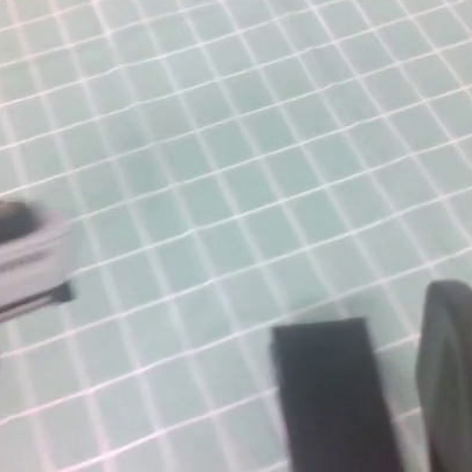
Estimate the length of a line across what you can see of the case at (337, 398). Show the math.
Actual size ≈ 6.8 cm
Endpoints: (282, 409), (383, 390)
Size in the image = √((383 - 282)² + (409 - 390)²) = 103 px
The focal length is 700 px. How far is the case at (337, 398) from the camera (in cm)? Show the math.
Depth = focal length × actual size / size in the image = 700 × 6.8 / 103 = 46.2 cm
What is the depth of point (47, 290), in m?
0.254
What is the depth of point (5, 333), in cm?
53.8
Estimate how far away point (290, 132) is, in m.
0.632
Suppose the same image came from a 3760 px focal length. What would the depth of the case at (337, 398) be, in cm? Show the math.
Depth = focal length × actual size / size in the image = 3760 × 6.8 / 103 = 248.2 cm
